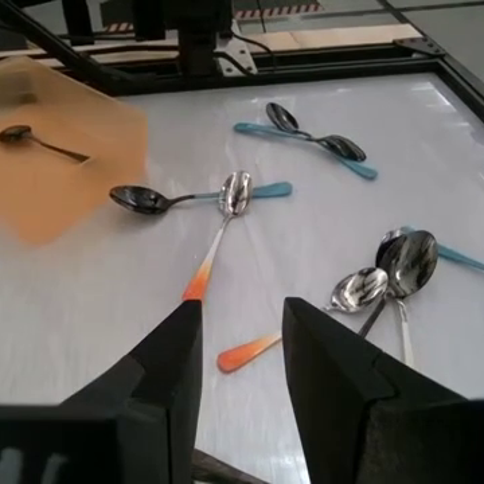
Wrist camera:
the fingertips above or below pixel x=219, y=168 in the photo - below
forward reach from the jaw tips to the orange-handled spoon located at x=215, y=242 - 12.6 in
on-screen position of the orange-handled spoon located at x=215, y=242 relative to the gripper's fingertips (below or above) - above
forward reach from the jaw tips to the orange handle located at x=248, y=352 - 8.3 in
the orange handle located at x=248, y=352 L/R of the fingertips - right
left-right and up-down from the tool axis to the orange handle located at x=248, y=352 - right by 1.2 in, then down by 6.1 in
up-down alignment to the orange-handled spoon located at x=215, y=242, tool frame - down by 3.9 in
